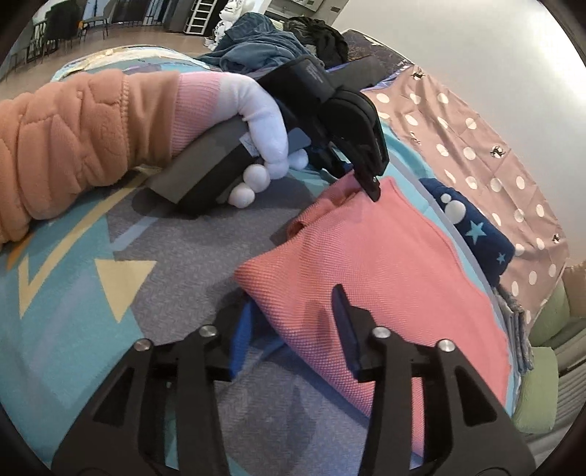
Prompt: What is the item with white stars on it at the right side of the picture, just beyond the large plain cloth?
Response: It is a dark navy piece of fabric.

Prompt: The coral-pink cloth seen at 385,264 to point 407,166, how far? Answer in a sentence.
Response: The vector from the coral-pink cloth seen at 385,264 to point 407,166 has a length of 0.546 metres.

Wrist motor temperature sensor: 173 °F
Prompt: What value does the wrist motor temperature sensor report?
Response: 173 °F

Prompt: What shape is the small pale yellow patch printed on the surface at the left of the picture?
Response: It is a triangle.

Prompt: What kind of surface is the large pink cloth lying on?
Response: A multicolored patterned fabric surface

